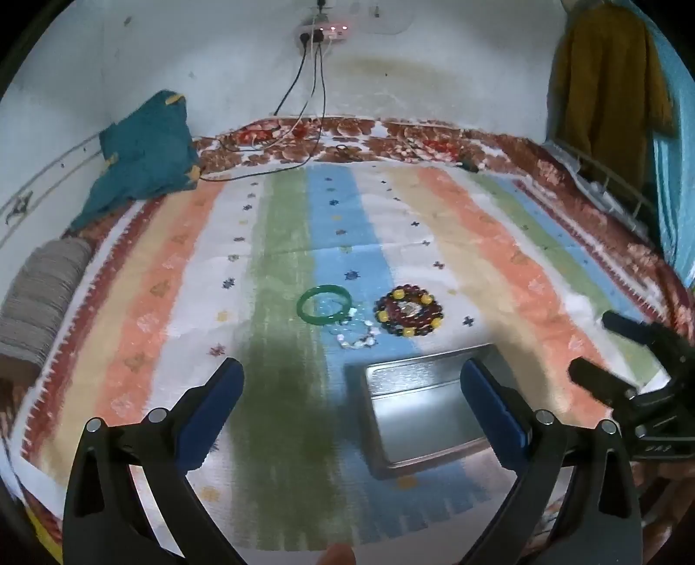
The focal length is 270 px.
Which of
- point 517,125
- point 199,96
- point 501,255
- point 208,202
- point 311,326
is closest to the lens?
point 311,326

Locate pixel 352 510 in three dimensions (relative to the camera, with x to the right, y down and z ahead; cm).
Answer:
(0.0, 19.4, 17.3)

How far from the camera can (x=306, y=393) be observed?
10.34 inches

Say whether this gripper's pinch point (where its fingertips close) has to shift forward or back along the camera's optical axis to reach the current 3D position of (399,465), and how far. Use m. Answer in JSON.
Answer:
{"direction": "forward", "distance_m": 0.027}

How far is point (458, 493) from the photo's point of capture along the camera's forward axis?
0.180 meters

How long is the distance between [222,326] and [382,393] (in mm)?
215

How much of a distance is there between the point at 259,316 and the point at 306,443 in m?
0.174

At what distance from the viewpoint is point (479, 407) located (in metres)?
0.087

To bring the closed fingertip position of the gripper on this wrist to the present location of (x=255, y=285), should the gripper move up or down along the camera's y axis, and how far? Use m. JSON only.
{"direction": "up", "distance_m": 0.037}

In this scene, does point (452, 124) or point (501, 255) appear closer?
point (501, 255)

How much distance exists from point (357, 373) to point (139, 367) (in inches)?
11.20

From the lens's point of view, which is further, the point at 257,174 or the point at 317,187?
the point at 257,174

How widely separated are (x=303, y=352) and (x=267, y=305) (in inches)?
3.51

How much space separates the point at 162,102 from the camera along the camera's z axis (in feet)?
2.105

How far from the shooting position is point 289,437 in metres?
0.224

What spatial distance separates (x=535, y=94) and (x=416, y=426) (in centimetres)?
149.2

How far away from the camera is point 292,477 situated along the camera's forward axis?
0.194m

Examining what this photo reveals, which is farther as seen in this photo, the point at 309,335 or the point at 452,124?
the point at 452,124

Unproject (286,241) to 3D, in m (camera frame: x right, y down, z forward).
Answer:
(-0.114, -0.079, 0.454)

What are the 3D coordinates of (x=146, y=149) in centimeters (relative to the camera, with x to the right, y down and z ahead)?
(-65.7, -43.8, 57.8)

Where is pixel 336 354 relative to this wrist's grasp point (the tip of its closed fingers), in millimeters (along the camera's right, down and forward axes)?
(-18, 44, 172)

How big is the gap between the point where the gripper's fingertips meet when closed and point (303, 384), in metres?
0.164

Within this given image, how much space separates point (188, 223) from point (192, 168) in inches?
13.11

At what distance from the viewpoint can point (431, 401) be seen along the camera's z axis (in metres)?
0.259

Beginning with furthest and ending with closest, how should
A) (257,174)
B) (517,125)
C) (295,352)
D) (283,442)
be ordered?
(517,125), (257,174), (295,352), (283,442)

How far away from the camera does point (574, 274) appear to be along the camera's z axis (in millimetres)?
442

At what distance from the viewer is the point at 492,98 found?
33.85 inches
